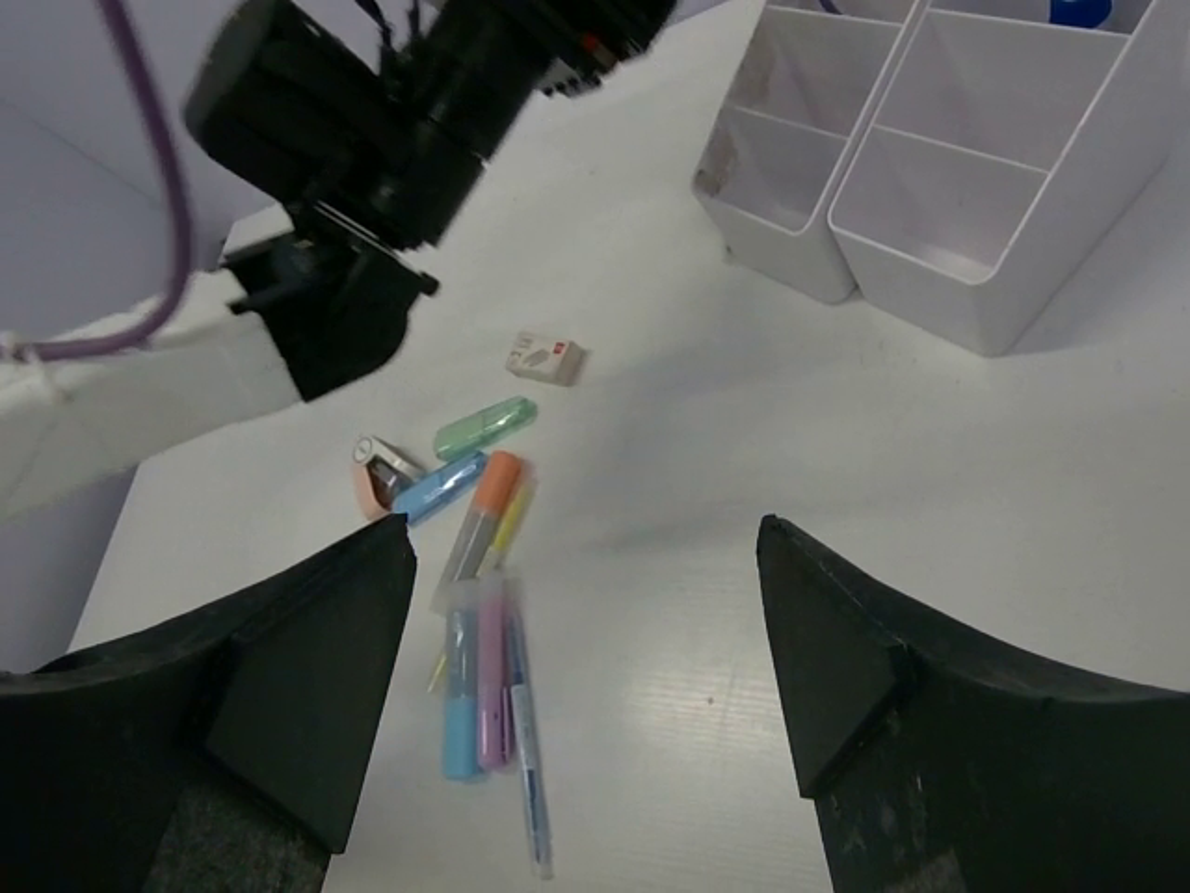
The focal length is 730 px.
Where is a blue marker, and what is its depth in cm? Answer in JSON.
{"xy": [514, 633], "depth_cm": 45.2}
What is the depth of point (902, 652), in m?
0.080
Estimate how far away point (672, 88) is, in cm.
59.3
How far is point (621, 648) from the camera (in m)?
0.416
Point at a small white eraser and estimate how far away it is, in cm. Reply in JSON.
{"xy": [540, 358], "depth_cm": 52.2}
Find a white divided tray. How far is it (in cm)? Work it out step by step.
Pixel: (1018, 131)
Endpoints: (890, 86), (1130, 199)
Size in the image = sqrt((1130 - 890)**2 + (199 - 86)**2) = 265 px
Actual size ~ 13.1 cm
Depth = focal length * actual size / size in the image = 730 * 13.1 / 265 = 36.1 cm
